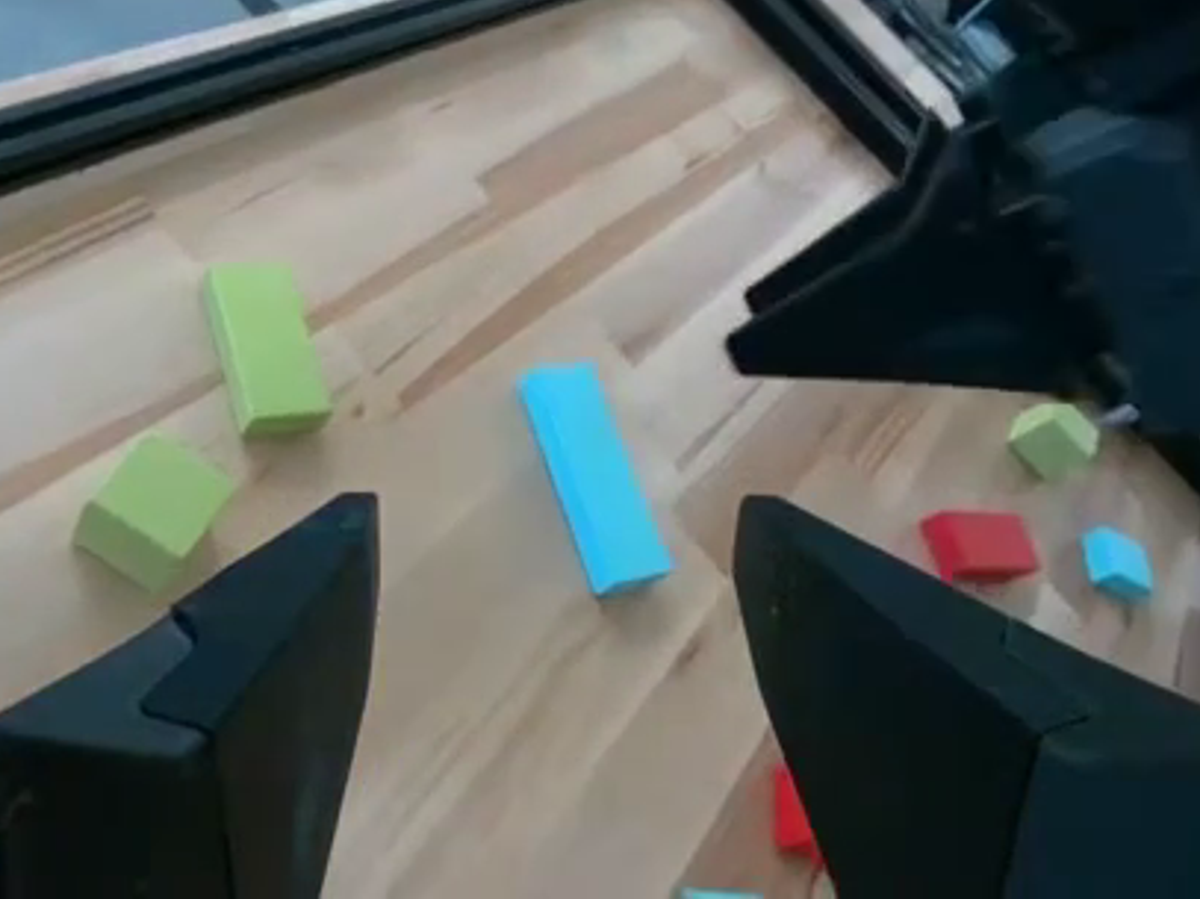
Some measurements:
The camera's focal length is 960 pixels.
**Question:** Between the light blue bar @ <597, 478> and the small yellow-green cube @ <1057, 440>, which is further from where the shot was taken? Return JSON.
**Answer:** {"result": "small yellow-green cube"}

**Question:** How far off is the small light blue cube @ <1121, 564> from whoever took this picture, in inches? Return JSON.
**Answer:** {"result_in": 19.9}

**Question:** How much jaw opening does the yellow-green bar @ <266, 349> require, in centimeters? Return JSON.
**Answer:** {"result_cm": 3.2}

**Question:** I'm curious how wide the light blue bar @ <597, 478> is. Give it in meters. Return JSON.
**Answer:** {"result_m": 0.033}

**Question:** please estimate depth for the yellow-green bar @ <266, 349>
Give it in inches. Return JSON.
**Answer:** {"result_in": 12.7}

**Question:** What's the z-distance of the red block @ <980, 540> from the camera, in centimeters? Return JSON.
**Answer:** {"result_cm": 45.6}

